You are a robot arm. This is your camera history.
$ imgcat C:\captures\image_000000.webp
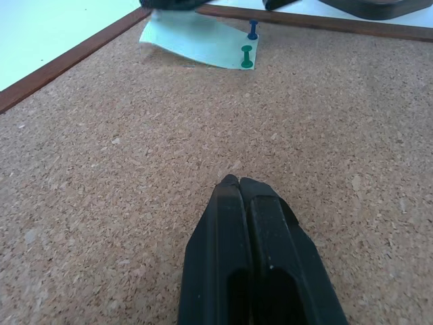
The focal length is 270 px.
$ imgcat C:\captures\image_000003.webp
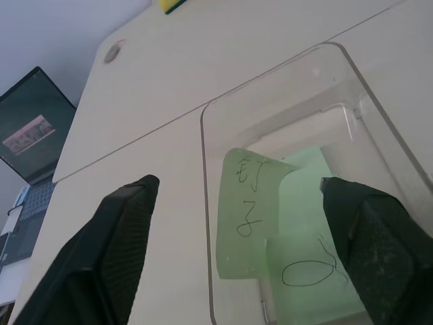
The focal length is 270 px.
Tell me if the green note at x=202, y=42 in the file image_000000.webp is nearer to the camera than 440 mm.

Yes.

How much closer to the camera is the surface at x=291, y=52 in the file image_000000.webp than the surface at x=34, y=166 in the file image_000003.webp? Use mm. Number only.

683

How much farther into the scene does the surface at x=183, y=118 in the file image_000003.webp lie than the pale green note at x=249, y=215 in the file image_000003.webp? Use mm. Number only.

134

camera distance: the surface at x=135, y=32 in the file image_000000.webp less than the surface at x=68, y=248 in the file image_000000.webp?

No.

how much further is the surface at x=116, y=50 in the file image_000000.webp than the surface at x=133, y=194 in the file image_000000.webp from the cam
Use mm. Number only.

90

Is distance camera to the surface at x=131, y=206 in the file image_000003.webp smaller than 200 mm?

Yes.

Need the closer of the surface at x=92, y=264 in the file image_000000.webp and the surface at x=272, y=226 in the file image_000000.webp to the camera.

surface at x=272, y=226 in the file image_000000.webp

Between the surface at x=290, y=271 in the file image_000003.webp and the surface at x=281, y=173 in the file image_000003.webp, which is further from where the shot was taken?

surface at x=281, y=173 in the file image_000003.webp

